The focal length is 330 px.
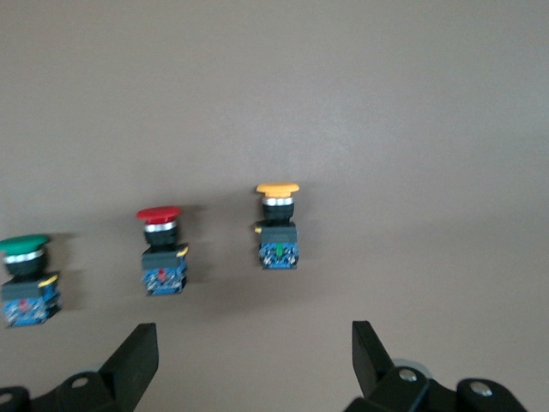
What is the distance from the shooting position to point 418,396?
94 millimetres

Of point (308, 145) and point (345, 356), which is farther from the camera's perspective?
point (345, 356)

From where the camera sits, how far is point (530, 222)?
0.346 m

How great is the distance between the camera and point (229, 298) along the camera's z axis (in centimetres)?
33.6

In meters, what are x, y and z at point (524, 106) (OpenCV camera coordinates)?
(0.252, -0.102, 0.333)

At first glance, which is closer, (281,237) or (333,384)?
(281,237)

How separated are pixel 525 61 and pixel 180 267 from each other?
1.292 feet

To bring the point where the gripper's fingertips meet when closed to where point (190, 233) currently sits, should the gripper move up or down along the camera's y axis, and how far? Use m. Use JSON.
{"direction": "up", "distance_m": 0.034}

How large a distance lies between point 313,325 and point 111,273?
0.211 meters

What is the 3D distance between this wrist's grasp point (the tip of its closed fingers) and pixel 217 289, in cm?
17.9

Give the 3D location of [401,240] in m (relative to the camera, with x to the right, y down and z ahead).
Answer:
(0.129, 0.034, 0.340)

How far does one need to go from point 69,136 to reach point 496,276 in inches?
17.84

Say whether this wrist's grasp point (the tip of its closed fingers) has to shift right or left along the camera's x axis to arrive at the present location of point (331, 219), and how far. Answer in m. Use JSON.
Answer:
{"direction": "right", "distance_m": 0.066}

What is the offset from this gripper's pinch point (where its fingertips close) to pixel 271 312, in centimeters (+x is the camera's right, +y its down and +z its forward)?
(0.6, 4.7, 17.6)

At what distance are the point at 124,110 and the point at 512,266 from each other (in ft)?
1.395

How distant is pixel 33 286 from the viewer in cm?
29.7

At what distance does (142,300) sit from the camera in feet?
1.084

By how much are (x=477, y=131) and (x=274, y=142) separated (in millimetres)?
206

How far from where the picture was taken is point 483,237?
0.345 metres

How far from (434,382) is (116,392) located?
4.22 inches

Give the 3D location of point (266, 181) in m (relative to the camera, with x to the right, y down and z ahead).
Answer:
(-0.010, -0.025, 0.327)

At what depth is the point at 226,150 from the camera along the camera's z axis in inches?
12.64

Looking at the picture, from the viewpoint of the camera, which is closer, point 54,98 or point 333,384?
point 54,98

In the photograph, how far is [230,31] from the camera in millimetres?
309

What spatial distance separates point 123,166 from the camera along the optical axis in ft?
1.037
